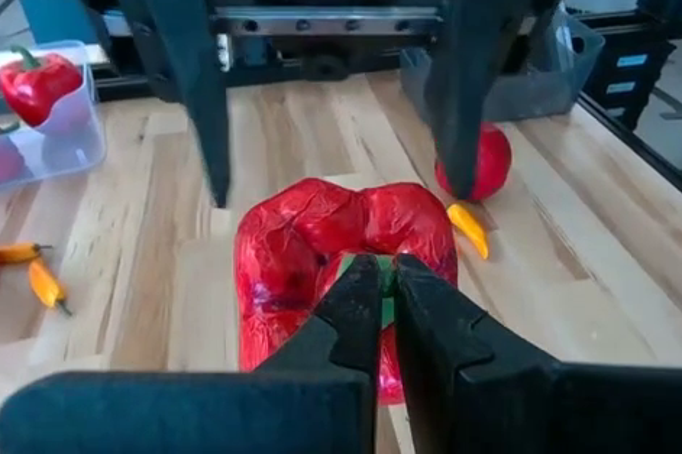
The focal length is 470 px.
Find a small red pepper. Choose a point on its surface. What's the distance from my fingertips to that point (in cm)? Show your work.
Where the fingertips would meet: pixel (388, 280), depth: about 11.0 cm
Small red pepper: pixel (38, 80), depth: about 43.9 cm
Forward = object depth - fingertip depth = 43.9 - 11.0 = 32.9 cm
Right of the fingertips: about -29.9 cm
Down from the fingertips: about -13.0 cm
Total distance = sqrt(forward^2 + right^2 + down^2) = sqrt(32.9^2 + (-29.9)^2 + (-13.0)^2) = 46.3 cm
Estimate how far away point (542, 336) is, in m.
0.316
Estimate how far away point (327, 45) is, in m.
0.201
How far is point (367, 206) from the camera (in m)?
0.129
